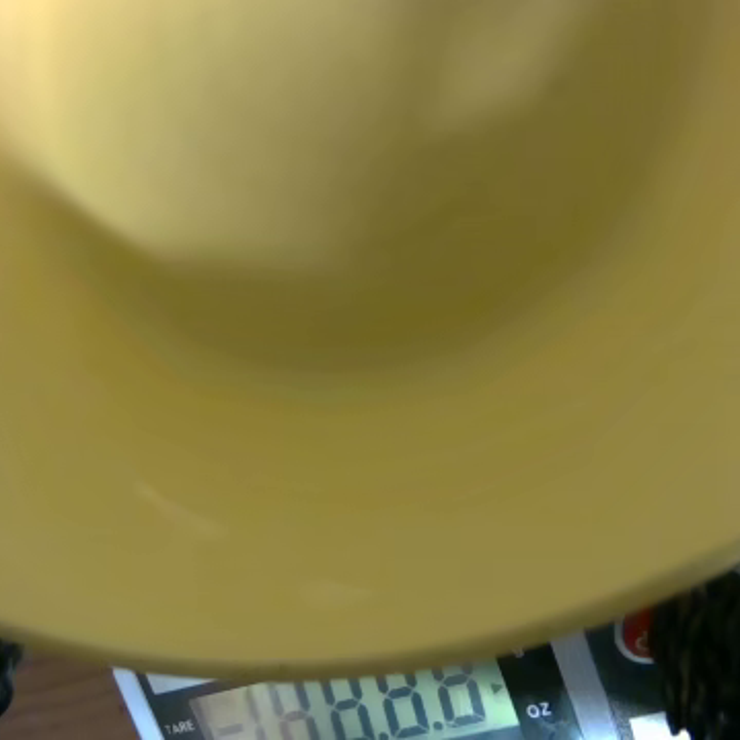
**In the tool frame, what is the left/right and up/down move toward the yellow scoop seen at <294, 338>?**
Move the gripper 0.2in to the left and 1.6in up.

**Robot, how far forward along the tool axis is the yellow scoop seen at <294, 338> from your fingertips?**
0.2in along the approach axis.

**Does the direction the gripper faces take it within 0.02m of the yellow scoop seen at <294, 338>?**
No.

